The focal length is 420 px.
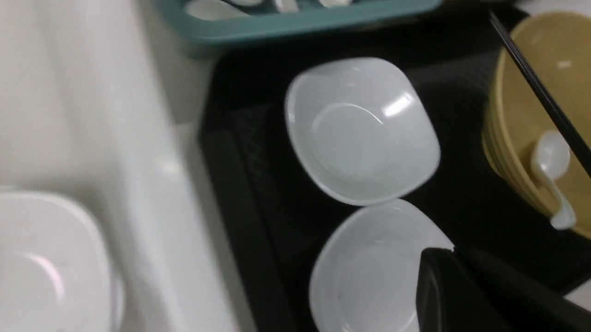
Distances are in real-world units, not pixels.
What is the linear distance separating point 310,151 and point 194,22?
128 mm

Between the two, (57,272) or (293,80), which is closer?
(57,272)

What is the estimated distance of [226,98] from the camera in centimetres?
32.8

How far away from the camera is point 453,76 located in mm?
419

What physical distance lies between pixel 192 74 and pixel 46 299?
0.606ft

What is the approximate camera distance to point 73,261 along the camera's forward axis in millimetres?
257

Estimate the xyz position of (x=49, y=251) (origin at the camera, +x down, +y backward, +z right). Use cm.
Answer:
(4.9, -25.4, -15.0)

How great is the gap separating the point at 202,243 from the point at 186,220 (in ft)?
0.066

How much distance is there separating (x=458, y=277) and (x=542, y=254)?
1.188ft

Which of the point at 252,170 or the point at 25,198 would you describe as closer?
the point at 25,198

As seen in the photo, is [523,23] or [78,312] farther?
[523,23]

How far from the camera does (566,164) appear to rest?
0.419 meters

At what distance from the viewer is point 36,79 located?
0.943 ft

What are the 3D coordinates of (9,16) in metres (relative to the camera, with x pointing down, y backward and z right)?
(-0.108, -0.291, -0.201)

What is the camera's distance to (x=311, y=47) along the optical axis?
36.7cm

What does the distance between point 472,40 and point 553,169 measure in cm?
15.5

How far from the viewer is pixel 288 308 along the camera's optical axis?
0.285 m

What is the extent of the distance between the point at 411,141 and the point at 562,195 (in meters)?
0.123

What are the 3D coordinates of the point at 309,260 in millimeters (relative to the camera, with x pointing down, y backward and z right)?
(68, -319, 9)

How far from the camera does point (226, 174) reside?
0.296 m

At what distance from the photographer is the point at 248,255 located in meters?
0.285
